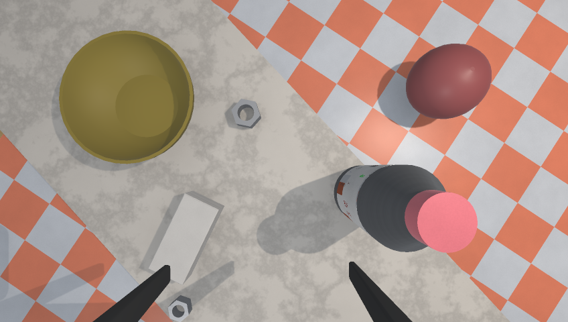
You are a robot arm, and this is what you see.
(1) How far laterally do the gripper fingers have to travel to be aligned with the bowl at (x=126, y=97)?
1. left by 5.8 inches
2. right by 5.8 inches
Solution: 1
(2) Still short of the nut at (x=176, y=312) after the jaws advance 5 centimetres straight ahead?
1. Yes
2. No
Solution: 1
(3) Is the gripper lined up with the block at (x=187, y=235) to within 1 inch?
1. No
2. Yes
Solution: 1
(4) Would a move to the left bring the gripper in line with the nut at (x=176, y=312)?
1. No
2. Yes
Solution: 2
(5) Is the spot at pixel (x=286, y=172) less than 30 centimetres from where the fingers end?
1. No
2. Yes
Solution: 2
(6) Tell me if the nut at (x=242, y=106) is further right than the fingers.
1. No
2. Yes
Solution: 1
